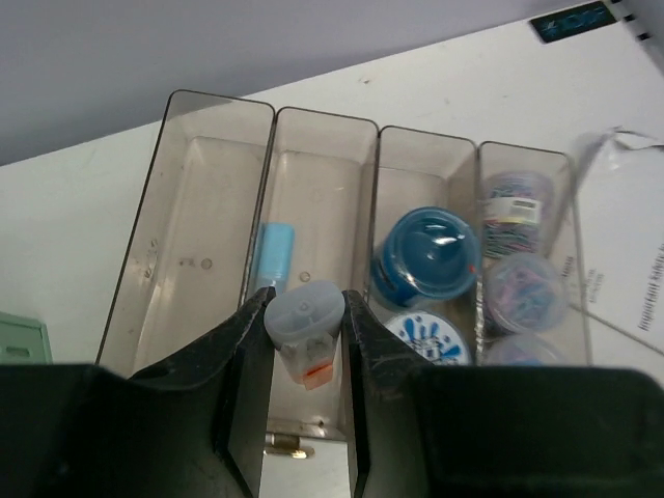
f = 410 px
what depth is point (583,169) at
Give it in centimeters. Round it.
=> 38 centimeters
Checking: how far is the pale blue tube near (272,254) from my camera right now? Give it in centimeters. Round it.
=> 31 centimeters
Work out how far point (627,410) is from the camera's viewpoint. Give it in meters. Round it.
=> 0.03 meters
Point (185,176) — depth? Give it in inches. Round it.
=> 13 inches
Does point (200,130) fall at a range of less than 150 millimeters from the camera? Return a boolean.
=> false
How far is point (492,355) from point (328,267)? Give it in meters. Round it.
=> 0.14 meters
